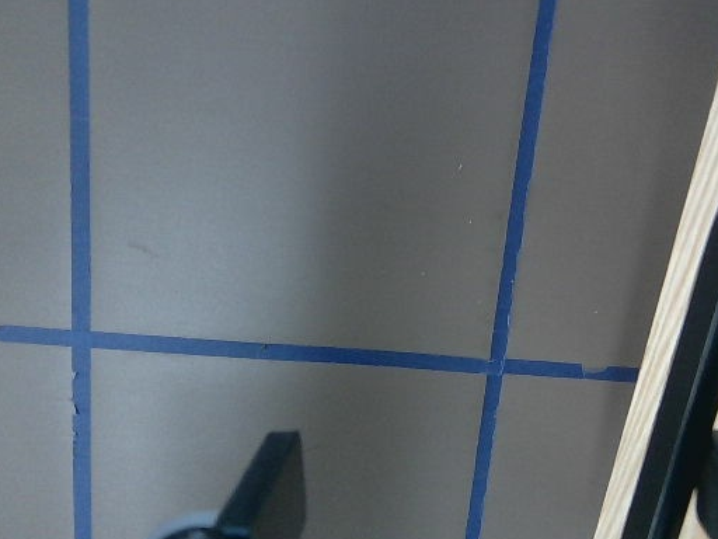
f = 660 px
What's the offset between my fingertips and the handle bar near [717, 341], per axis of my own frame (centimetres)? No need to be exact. Right by 4 cm, up by 3 cm, back by 2 cm.
